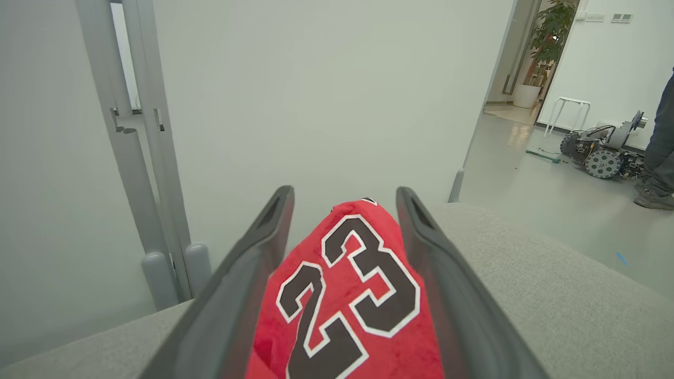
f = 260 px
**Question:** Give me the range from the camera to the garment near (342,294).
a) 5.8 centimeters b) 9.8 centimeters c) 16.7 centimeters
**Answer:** c) 16.7 centimeters

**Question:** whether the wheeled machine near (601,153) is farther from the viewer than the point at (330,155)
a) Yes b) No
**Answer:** a) Yes

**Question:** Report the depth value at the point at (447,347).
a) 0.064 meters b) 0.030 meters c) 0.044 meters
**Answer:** a) 0.064 meters

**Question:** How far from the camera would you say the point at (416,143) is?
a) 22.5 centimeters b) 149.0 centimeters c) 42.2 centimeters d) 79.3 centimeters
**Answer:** d) 79.3 centimeters

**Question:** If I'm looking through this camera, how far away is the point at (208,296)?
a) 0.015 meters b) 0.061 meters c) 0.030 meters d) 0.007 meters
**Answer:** b) 0.061 meters

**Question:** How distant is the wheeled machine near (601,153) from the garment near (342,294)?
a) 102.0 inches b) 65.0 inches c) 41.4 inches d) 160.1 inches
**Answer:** a) 102.0 inches

